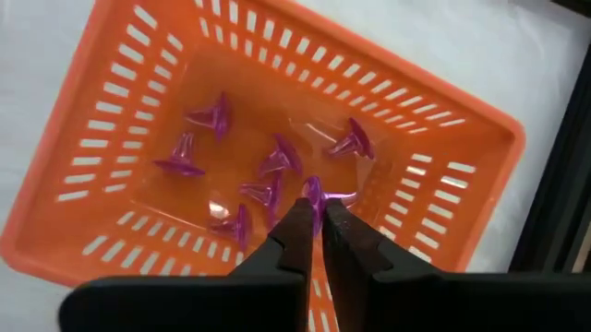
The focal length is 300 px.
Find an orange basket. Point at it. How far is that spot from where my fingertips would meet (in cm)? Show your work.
Where the fingertips would meet: at (322, 216), depth ≈ 10.9 cm
Orange basket: at (112, 121), depth ≈ 11.3 cm
Ahead = object depth - fingertip depth = 11.3 - 10.9 = 0.4 cm
Right of the fingertips ≈ -7.9 cm
Down from the fingertips ≈ -3.5 cm
Distance = sqrt(ahead^2 + right^2 + down^2) = sqrt(0.4^2 + (-7.9)^2 + (-3.5)^2) = 8.6 cm
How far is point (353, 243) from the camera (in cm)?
7.3
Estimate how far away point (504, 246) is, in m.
0.18
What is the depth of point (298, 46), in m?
0.12
